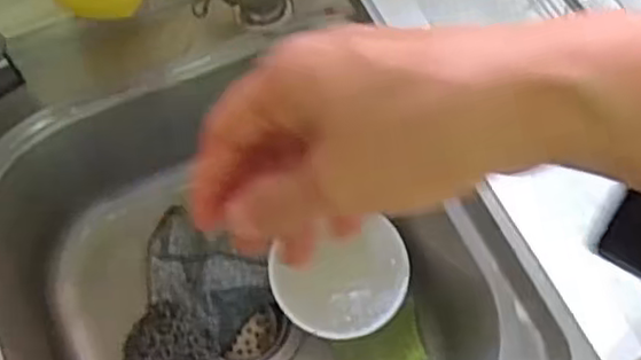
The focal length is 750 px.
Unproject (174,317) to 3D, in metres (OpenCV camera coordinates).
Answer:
(-0.111, 0.104, 0.575)

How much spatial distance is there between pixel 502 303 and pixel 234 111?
30.0cm

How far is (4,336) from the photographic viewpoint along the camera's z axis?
18.70 inches

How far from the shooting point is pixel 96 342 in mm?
587

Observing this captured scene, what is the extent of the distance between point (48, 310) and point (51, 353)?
0.107ft

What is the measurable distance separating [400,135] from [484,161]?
2.3 cm

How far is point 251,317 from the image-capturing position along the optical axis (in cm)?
67.3

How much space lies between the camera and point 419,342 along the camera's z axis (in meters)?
0.60

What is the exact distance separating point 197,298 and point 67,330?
107 mm

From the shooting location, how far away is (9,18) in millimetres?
561

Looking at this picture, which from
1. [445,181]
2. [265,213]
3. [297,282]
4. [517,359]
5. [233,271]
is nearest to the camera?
[445,181]

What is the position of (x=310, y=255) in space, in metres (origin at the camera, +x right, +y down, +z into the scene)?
(-0.008, 0.057, 0.577)

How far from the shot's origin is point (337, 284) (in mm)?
576

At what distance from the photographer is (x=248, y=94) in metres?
0.24

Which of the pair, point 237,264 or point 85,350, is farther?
point 237,264

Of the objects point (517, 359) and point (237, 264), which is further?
point (237, 264)

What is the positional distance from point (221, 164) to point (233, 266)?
389 mm

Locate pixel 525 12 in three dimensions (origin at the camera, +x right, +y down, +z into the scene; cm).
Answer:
(15.6, -12.8, 56.1)

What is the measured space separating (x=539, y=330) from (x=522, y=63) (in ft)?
1.13

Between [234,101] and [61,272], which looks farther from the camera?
[61,272]

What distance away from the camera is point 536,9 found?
55.7 cm

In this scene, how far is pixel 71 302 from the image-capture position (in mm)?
584

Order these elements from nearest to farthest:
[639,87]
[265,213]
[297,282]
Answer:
[639,87], [265,213], [297,282]
